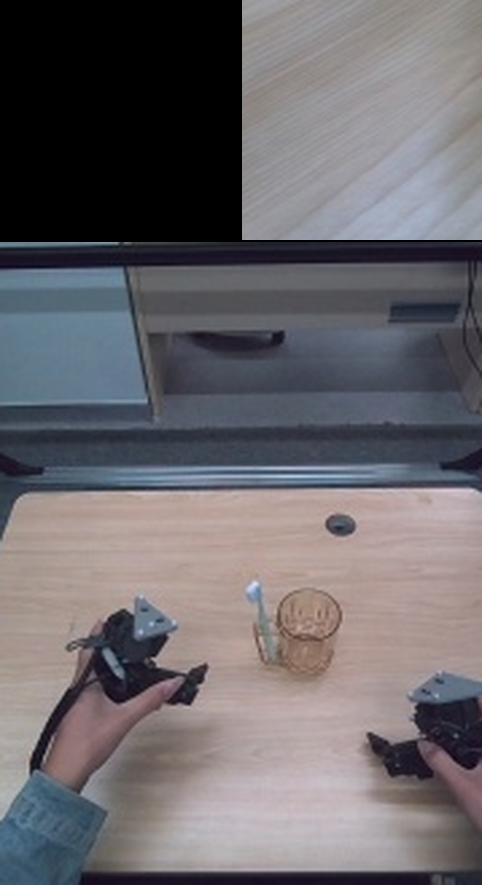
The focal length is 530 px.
Prompt: Tell me how far into the scene the spot at (352,153) sits, measured from the camera. Answer in metres. Roughly is fine.
Response: 0.19 metres

Prompt: How far away from the viewer does the spot at (383,158) sit in metres? Roughly is fine.
Response: 0.19 metres

Prompt: The spot at (456,229) is how far from the camera in metres? Roughly is fine.
Response: 0.18 metres

Prompt: As seen in the photo, which lies farther from the camera: the spot at (279,234) or the spot at (454,47)?
Response: The spot at (454,47)

Prompt: Camera distance of the spot at (480,18) in metres? Roughly is fine.
Response: 0.23 metres

Prompt: camera to the spot at (252,78) distance pls
Answer in metres. Roughly is fine.
Response: 0.21 metres

